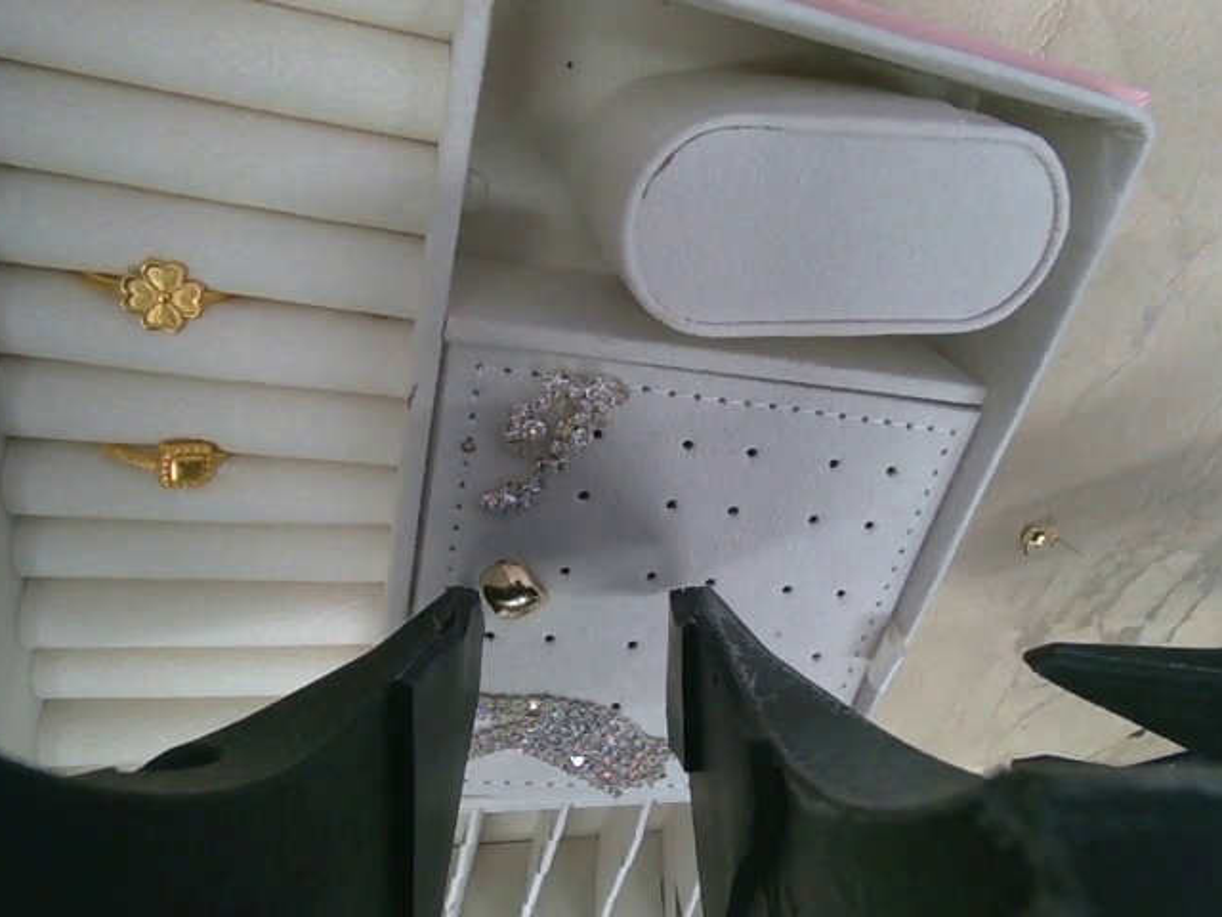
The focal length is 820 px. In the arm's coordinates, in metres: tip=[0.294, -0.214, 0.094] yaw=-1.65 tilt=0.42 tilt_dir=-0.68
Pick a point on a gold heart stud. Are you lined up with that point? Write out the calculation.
Gold heart stud: pixel (510, 587)
Going straight down, the gripper lands at: (579, 586)
Offset right in the image ~ -0.013 m
Offset up in the image ~ 0.003 m
Image right, in the arm's axes = (cos(yaw), sin(yaw)) = (cos(-1.65), sin(-1.65)) = (-0.079, -0.997)
Image up, in the arm's axes = (-sin(yaw), cos(yaw)) = (0.997, -0.079)
Move = offset right * image right + offset up * image up = -0.013 * (-0.079, -0.997) + 0.003 * (0.997, -0.079) = (0.004, 0.013) m
Target = tip + move = (0.294, -0.214) + (0.004, 0.013) = (0.298, -0.201) m
Length of the move = sqrt(0.004**2 + 0.013**2) = 0.014 m
Lined up (within 0.02 m)? 0.014 < 0.02, so yes
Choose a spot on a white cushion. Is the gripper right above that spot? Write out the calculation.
White cushion: pixel (841, 201)
Going straight down, the gripper lands at: (579, 586)
Offset right in the image ~ 0.036 m
Offset up in the image ~ 0.071 m
Image right, in the arm's axes = (cos(yaw), sin(yaw)) = (cos(-1.65), sin(-1.65)) = (-0.079, -0.997)
Image up, in the arm's axes = (-sin(yaw), cos(yaw)) = (0.997, -0.079)
Move = offset right * image right + offset up * image up = 0.036 * (-0.079, -0.997) + 0.071 * (0.997, -0.079) = (0.068, -0.042) m
Target = tip + move = (0.294, -0.214) + (0.068, -0.042) = (0.362, -0.256) m
Length of the move = sqrt(0.068**2 + (-0.042)**2) = 0.080 m
Lined up (within 0.02 m)? 0.080 >= 0.02, so no
